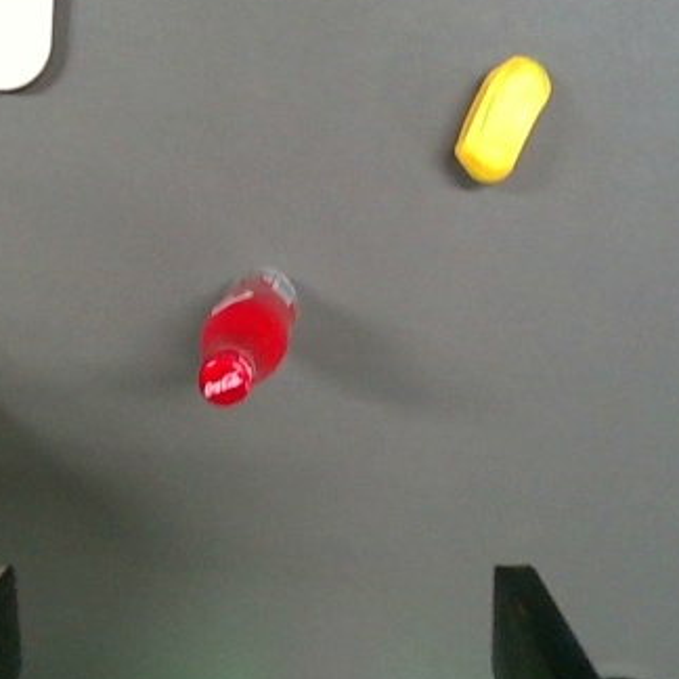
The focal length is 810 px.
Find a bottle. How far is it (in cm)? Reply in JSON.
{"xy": [248, 330], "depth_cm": 45.7}
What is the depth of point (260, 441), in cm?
60.7
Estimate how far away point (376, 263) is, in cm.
57.2
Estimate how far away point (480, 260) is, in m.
0.57
